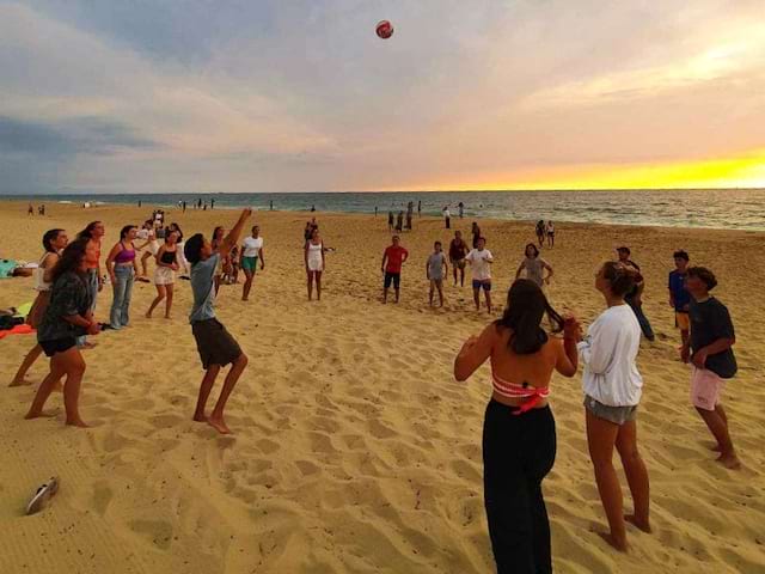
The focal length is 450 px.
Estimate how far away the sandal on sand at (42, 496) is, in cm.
306.4
